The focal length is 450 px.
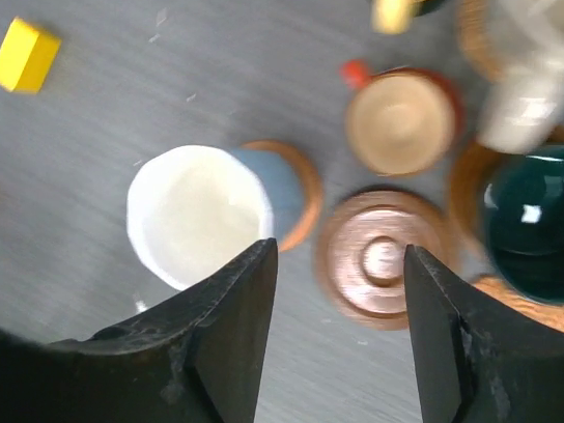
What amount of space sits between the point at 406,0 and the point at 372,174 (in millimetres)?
136

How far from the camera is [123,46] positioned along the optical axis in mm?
381

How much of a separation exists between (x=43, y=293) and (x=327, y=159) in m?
0.296

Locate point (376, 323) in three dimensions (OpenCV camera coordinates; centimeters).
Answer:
(7.5, 8.8, 34.6)

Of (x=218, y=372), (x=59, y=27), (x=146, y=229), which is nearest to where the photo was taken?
(x=218, y=372)

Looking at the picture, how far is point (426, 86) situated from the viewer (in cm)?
26.1

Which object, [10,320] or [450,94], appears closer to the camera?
[450,94]

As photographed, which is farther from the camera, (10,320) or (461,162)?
(10,320)

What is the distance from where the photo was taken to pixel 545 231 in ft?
0.947

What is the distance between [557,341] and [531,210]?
0.261m

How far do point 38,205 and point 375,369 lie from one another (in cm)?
32.8

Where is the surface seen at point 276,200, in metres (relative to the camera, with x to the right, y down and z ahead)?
(-0.002, -0.006, 0.258)

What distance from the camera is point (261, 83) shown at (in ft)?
1.152

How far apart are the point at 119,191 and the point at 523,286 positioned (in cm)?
32.5

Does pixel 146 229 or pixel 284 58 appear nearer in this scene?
pixel 146 229

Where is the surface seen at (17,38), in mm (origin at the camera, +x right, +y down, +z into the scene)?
(-206, -136, 380)

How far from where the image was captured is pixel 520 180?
0.282 m

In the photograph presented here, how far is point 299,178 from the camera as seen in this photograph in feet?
1.098

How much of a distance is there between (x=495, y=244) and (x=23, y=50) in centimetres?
38.5

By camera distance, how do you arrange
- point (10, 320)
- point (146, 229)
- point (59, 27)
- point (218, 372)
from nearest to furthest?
point (218, 372) < point (146, 229) < point (59, 27) < point (10, 320)

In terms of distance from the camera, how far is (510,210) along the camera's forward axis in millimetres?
292

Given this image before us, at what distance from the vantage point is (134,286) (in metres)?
0.416

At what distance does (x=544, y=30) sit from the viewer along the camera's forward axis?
6.62 inches
